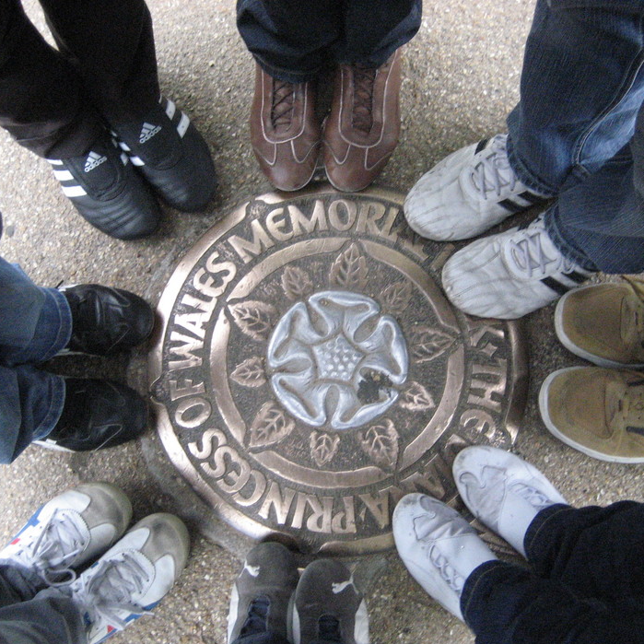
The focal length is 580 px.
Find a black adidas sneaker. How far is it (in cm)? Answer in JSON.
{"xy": [170, 156], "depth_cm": 82.7}
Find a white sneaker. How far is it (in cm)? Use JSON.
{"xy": [510, 274], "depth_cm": 79.9}
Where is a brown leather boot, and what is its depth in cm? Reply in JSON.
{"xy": [362, 122], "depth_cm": 85.6}
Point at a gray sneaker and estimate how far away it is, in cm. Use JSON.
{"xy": [70, 532], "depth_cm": 78.5}
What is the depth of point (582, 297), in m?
0.83
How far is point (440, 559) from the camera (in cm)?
73.6
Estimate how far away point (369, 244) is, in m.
0.88
